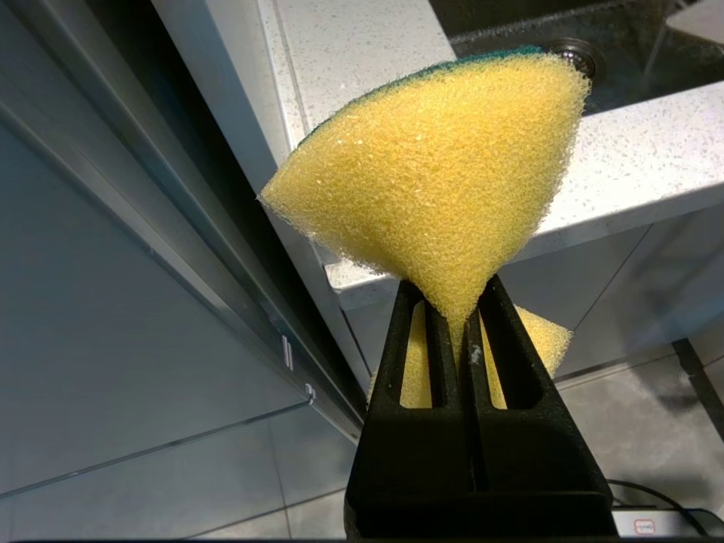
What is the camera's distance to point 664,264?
0.523 meters

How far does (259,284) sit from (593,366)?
0.866m

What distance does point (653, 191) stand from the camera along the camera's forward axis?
0.367 meters

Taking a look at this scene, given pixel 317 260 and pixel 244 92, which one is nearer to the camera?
pixel 244 92

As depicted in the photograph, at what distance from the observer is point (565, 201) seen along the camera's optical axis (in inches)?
14.67

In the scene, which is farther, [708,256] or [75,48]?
[708,256]

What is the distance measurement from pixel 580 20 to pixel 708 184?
54.4cm

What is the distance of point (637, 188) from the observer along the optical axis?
37.0 centimetres

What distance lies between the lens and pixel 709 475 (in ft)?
2.828

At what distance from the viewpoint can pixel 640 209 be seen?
0.369 meters

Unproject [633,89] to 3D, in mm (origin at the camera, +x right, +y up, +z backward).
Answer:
(407, 274, -700)

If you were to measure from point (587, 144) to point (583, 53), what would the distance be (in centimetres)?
45.2

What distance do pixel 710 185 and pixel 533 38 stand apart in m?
0.515

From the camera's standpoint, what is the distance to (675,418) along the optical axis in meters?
0.913

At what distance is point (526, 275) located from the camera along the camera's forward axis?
1.510 feet

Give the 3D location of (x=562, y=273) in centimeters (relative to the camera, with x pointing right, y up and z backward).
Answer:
(20.3, -0.2, -47.8)

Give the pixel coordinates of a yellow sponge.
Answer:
[437, 181]

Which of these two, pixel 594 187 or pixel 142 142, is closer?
pixel 142 142
